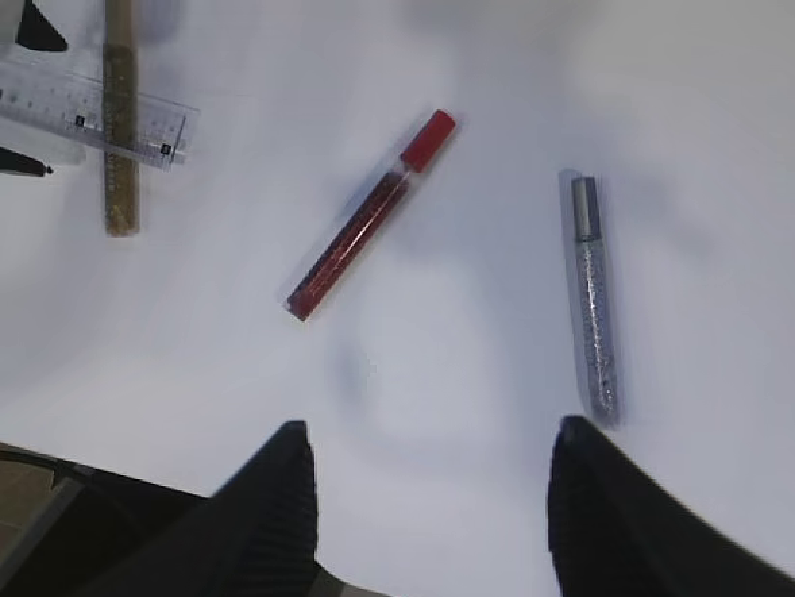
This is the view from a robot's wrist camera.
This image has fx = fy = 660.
[INFO] the red glue seen at [367, 215] depth value (millimetres): 340
[INFO] the silver glue seen at [591, 299] depth value (millimetres): 340
[INFO] the silver glue seen at [591, 299] lateral position vs fingertips (millimetres; count left as positive): -87
[INFO] the red glue seen at [367, 215] lateral side: left
